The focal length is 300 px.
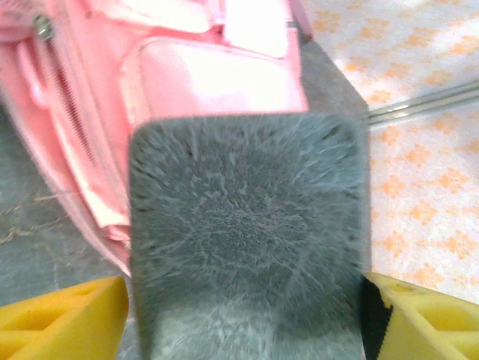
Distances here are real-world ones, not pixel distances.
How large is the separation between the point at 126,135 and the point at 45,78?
5.5 centimetres

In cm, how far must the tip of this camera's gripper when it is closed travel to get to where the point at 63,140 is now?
15.5

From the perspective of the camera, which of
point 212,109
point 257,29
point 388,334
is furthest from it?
point 257,29

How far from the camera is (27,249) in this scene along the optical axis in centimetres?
20.8

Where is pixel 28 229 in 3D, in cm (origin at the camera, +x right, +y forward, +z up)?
(-14.9, 20.9, -3.5)

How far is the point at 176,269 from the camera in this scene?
8.1cm

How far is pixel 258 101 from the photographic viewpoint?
28.6 cm

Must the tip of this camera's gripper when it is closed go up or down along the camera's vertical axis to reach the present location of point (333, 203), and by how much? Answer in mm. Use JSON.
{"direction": "up", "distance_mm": 28}

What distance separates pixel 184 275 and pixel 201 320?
0.044ft

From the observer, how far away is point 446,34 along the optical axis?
1.804 feet

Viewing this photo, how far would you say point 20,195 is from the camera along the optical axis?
0.684 ft

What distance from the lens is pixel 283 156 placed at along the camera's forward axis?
81 millimetres

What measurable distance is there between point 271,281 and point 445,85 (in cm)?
79.8

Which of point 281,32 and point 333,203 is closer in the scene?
point 333,203

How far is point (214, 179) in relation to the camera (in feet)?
0.263

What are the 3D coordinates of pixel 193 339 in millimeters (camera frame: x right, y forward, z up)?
(-12, 82, -44)

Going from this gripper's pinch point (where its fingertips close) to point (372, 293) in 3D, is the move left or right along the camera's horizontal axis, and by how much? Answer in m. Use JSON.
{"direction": "right", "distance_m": 0.036}

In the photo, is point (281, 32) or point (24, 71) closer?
point (24, 71)

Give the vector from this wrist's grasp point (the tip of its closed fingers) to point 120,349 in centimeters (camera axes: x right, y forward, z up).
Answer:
(-9.8, 15.1, -10.6)

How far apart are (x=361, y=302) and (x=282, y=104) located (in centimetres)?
26.0

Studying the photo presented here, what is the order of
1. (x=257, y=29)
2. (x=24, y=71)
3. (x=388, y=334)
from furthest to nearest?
(x=257, y=29) > (x=24, y=71) > (x=388, y=334)

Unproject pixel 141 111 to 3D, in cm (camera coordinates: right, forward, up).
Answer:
(-6.2, 19.3, 4.5)

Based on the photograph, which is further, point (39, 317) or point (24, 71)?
point (24, 71)

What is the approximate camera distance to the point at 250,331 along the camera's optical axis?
3.26 inches

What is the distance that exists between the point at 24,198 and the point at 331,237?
0.721 feet

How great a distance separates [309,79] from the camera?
21.81 inches

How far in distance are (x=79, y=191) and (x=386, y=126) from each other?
2.633 ft
